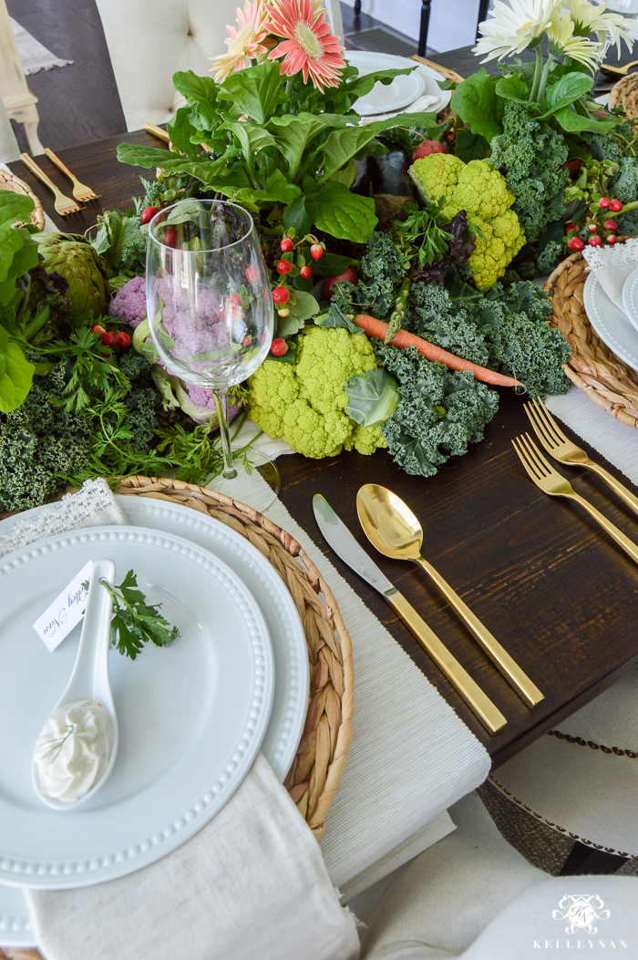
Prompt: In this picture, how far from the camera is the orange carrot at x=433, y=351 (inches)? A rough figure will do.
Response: That's 24in.

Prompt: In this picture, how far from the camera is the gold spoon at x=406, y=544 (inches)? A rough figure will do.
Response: That's 21in.

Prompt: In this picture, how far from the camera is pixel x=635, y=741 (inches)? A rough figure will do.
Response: That's 26in.

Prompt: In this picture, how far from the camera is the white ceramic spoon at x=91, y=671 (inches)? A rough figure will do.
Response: That's 17in.

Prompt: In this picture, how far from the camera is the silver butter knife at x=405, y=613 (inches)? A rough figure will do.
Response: That's 20in.

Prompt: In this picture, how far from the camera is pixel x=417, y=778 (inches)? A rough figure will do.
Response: That's 17in.

